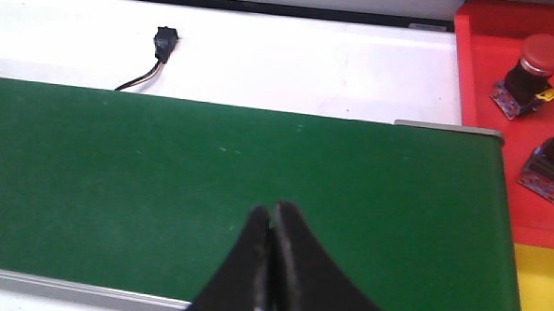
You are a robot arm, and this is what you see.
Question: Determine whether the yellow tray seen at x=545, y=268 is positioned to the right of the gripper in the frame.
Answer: Yes

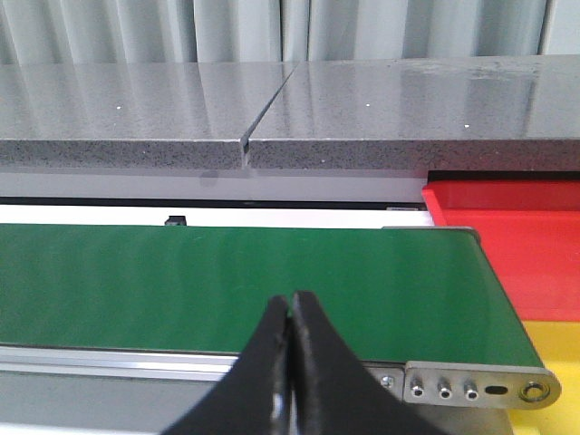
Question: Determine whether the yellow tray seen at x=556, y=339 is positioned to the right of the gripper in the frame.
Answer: Yes

